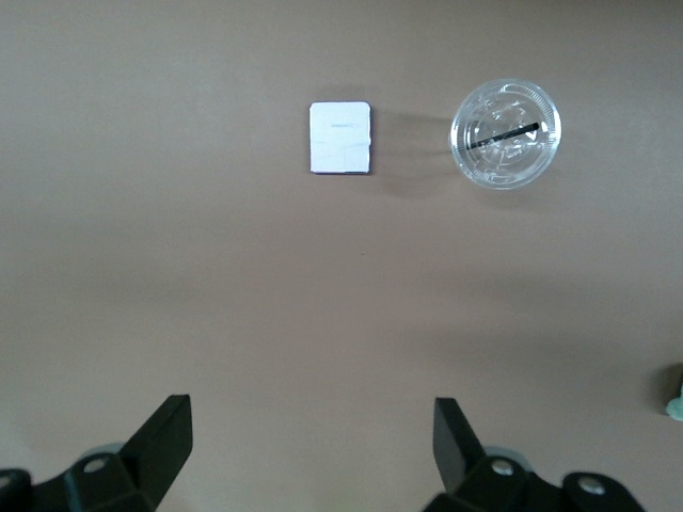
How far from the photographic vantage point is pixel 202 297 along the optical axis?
588 millimetres

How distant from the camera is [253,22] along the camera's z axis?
1.669ft

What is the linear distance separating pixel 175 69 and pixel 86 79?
12.4 cm

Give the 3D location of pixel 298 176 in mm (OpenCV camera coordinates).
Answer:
(-60, -106, 542)

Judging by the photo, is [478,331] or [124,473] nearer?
[124,473]

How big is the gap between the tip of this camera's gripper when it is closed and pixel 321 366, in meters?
0.440

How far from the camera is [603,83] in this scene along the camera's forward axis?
0.486 m

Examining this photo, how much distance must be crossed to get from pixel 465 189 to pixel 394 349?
237 mm

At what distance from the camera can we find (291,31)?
1.663 ft

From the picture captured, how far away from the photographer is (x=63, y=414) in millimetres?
652

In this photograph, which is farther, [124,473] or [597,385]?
[597,385]

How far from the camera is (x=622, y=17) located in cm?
47.0

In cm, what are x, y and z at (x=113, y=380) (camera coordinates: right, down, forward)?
(-35.5, 18.9, 63.0)

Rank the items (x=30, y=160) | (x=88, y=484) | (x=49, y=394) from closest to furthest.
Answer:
(x=88, y=484) < (x=30, y=160) < (x=49, y=394)

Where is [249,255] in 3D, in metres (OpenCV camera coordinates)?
(-0.131, -0.003, 0.570)

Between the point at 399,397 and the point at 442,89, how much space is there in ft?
1.372

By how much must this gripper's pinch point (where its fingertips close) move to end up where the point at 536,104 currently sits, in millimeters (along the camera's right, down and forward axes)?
(186, -200, 210)

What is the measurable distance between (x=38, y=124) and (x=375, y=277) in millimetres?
505

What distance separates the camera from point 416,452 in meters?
0.607

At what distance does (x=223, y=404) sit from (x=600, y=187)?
0.599 metres

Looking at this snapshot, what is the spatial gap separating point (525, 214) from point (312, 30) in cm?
35.3

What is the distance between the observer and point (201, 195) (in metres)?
0.559

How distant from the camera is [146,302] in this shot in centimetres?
59.9

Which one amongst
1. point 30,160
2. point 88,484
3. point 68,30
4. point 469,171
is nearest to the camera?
point 88,484

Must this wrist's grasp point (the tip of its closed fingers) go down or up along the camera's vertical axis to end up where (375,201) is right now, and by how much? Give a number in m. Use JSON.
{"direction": "up", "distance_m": 0.134}

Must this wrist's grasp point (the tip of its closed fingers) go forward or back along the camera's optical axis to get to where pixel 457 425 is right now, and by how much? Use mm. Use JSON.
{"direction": "back", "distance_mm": 38}
